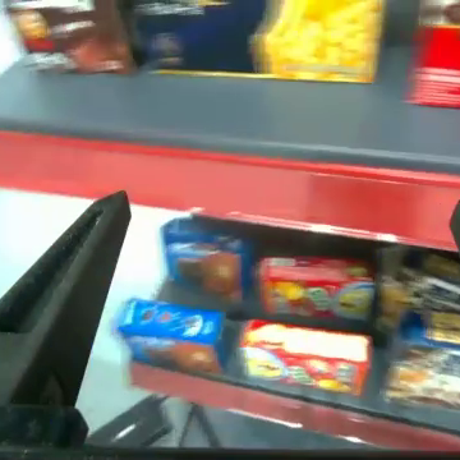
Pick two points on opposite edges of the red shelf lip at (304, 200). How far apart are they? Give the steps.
Real size ≈ 4.2 cm
Endpoints: (301, 228), (310, 162)
Apparent size = sqrt((310 - 301)^2 + (228 - 162)^2) = 67 px
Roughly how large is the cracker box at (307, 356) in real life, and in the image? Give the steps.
Real size ≈ 16.3 cm
Endpoints: (241, 347), (368, 366)
Apparent size = sqrt((368 - 241)^2 + (366 - 347)^2) = 128 px
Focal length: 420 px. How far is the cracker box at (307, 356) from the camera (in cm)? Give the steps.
Distance = focal length * real size / apparent size = 420 * 16.3 / 128 = 53.5 cm
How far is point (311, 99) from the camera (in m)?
0.28
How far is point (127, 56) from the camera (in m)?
0.32
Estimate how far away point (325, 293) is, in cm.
61.2
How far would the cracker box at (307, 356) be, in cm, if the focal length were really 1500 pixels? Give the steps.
Distance = focal length * real size / apparent size = 1500 * 16.3 / 128 = 191.0 cm
